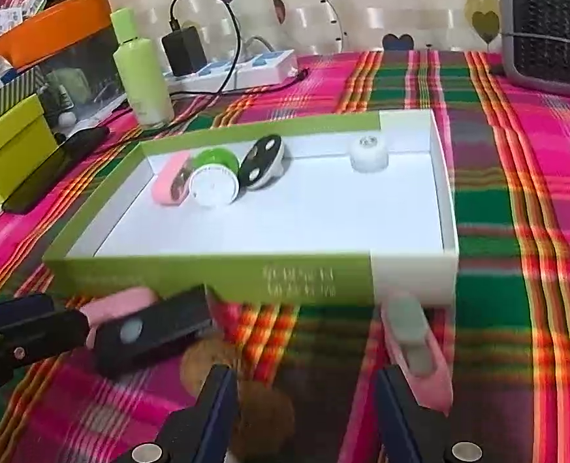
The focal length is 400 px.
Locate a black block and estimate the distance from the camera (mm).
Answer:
[151, 330], 178 mm

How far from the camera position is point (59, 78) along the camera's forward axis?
1.909 ft

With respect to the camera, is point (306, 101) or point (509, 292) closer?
point (509, 292)

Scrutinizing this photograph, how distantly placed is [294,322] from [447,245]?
83mm

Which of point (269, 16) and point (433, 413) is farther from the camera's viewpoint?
point (269, 16)

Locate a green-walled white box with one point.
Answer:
(239, 281)

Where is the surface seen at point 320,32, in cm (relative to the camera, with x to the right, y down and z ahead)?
(5.0, -30.5, 55.9)

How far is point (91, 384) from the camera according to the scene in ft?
0.609

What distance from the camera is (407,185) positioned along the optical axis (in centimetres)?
25.3

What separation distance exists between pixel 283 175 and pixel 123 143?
251 millimetres

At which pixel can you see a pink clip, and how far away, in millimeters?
[416, 346], 142 millimeters

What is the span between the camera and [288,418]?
0.136m

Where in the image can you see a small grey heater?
[553,26]

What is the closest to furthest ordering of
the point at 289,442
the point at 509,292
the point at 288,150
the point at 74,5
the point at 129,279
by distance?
the point at 289,442 < the point at 509,292 < the point at 129,279 < the point at 288,150 < the point at 74,5

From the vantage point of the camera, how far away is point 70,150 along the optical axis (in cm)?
45.4

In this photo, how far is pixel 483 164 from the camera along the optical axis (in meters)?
0.257

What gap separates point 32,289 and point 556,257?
354mm

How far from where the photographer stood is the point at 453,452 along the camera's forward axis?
0.228ft

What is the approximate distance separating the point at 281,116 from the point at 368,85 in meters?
0.112

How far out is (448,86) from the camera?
0.385m

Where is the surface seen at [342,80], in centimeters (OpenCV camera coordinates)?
(6.5, -17.8, 44.5)
